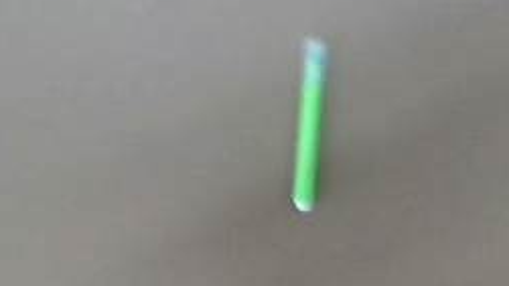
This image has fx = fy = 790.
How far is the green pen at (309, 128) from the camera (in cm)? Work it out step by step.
Actual size ≈ 13.5 cm
Endpoints: (303, 212), (317, 40)
Size in the image = √((317 − 303)² + (212 − 40)²) = 173 px
Distance from the camera = focal length × actual size / size in the image = 790 × 13.5 / 173 = 61.6 cm
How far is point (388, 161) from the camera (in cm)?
61.3
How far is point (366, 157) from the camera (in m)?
0.612
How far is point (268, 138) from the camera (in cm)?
60.9
